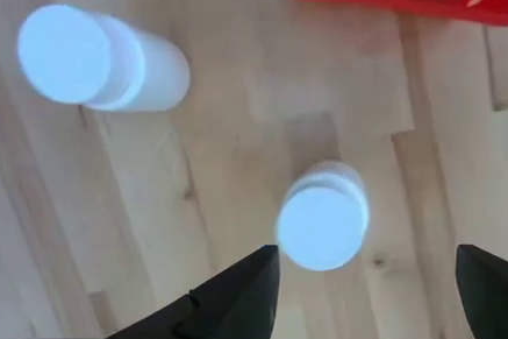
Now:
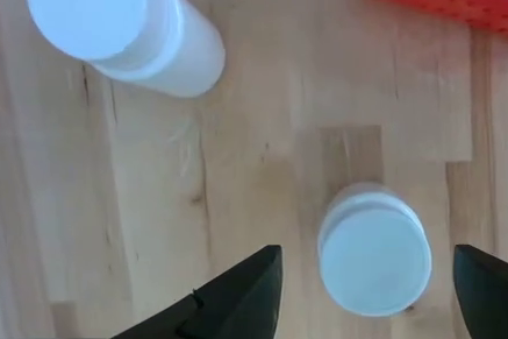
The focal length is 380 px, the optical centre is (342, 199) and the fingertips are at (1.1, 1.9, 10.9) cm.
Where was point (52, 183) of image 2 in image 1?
[70, 195]
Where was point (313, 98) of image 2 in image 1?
[269, 95]
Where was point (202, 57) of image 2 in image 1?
[167, 79]
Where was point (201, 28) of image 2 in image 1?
[162, 54]
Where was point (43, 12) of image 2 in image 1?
[37, 73]
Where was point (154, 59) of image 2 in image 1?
[127, 90]
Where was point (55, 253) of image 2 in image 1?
[83, 253]
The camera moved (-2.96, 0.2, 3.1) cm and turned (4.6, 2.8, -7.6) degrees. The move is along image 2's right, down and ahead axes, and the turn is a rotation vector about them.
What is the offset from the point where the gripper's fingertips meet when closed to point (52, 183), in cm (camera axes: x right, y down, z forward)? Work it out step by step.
Match in image 1: (70, 195)
Lens distortion: small
With the camera's turn undone = (70, 195) rotated by (-4.6, -2.8, 7.6) degrees = (42, 187)
Shift in x = 42 - 52 = -10 px
Pixels from centre = 42 - 342 = -300 px
Depth = (focal length * move right - pixels from centre * move ahead) / shift = (380 * (-2.96) - (-300) * 3.1) / (-10) = (-1124.8 - (-930)) / (-10) = -194.8 / (-10) = 19.5 cm
Right of the camera ≈ -15.1 cm
Down from the camera ≈ -0.8 cm
From the fingertips = (right, down, depth) - fingertips = (-15.1, -0.8, 19.5) - (1.1, 1.9, 10.9) = (-16.2, -2.7, 8.6) cm
Between the fingers? no
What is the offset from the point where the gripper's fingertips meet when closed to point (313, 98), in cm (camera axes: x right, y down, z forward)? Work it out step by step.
Match in image 1: (269, 95)
Lens distortion: small
With the camera's turn undone = (269, 95) rotated by (-4.6, -2.8, 7.6) degrees = (264, 116)
Shift in x = 264 - 313 = -49 px
Pixels from centre = 264 - 342 = -78 px
Depth = (focal length * move right - pixels from centre * move ahead) / shift = (380 * (-2.96) - (-78) * 3.1) / (-49) = (-1124.8 - (-241.8)) / (-49) = -883 / (-49) = 18.0 cm
Right of the camera = (x - centre x) * depth / focal length = (313 - 342) * 18.0 / 380 = -1.4 cm
Down from the camera = (y - centre y) * depth / focal length = (98 - 199) * 18.0 / 380 = -4.8 cm
From the fingertips = (right, down, depth) - fingertips = (-1.4, -4.8, 18.0) - (1.1, 1.9, 10.9) = (-2.5, -6.7, 7.1) cm
Between the fingers? no
